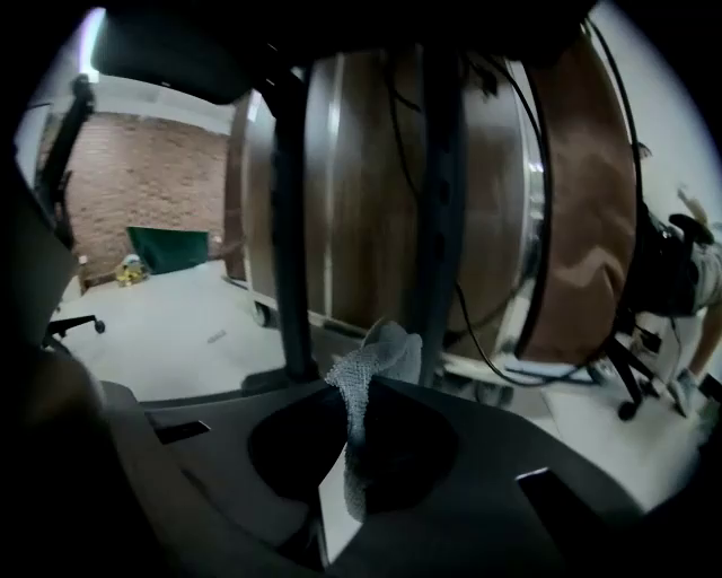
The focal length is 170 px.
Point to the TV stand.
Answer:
(441, 225)

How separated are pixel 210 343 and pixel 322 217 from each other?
2.270 feet

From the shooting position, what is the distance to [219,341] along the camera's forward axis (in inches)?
22.71

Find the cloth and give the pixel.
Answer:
(378, 350)

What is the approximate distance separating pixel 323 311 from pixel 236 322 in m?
0.63

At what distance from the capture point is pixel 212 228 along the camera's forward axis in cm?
282.1

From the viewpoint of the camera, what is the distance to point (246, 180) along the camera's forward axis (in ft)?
1.51

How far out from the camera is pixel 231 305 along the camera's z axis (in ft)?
3.12

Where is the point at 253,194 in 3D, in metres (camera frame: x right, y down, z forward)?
(-0.342, -0.292, 0.461)

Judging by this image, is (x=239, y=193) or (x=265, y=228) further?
(x=239, y=193)

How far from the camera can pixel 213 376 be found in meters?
0.40

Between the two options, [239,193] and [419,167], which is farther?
[239,193]

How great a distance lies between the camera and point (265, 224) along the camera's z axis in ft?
1.52

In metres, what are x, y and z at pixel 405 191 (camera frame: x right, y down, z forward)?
(0.082, -0.163, 0.269)

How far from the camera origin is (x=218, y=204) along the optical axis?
279.1 centimetres

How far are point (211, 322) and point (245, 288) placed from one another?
1.089 feet

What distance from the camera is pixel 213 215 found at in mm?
2766

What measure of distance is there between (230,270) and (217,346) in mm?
349

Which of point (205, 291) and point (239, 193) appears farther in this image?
point (205, 291)
